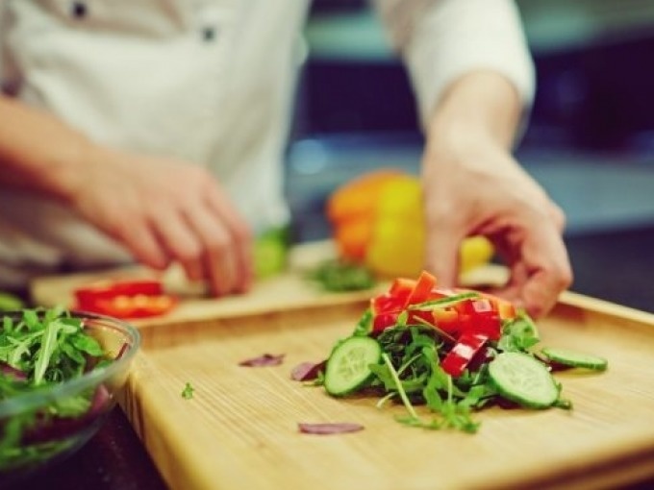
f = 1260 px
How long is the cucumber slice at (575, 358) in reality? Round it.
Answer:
4cm
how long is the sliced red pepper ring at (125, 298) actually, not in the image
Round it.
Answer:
7cm
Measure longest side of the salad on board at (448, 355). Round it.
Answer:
16cm
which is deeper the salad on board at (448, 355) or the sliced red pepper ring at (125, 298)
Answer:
the sliced red pepper ring
